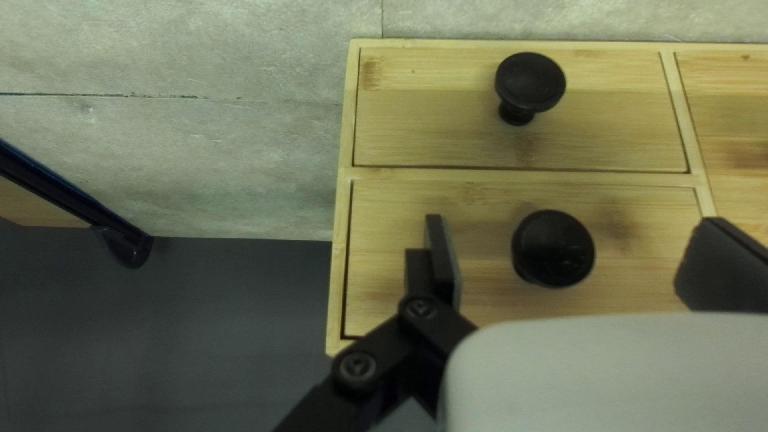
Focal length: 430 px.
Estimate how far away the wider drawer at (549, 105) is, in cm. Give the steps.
Actual span ≈ 15.3 cm
Edge pixels: (356, 102), (672, 108)
Span in pixels = √((672 − 356)² + (108 − 102)²) = 316 px
Distance from the camera = focal length × actual span ÷ span in pixels = 430 × 15.3 ÷ 316 = 20.8 cm
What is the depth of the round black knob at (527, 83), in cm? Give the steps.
Actual span ≈ 2.9 cm
Edge pixels: (501, 100), (557, 64)
Span in pixels = √((557 − 501)² + (100 − 64)²) = 67 px
Distance from the camera = focal length × actual span ÷ span in pixels = 430 × 2.9 ÷ 67 = 18.6 cm
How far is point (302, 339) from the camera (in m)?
0.557
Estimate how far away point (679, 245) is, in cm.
18.0
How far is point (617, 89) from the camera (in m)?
0.212
